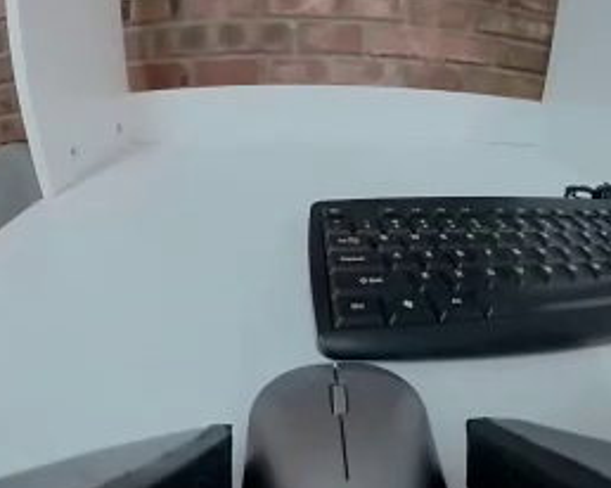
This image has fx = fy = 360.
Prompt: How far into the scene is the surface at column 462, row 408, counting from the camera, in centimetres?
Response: 12.6 cm.

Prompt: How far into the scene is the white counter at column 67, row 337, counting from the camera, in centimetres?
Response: 17.3 cm.

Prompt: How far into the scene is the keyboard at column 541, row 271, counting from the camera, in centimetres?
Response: 17.4 cm.

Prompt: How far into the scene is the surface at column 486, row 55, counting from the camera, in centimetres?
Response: 56.7 cm.

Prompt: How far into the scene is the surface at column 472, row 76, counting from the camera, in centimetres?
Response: 58.7 cm.

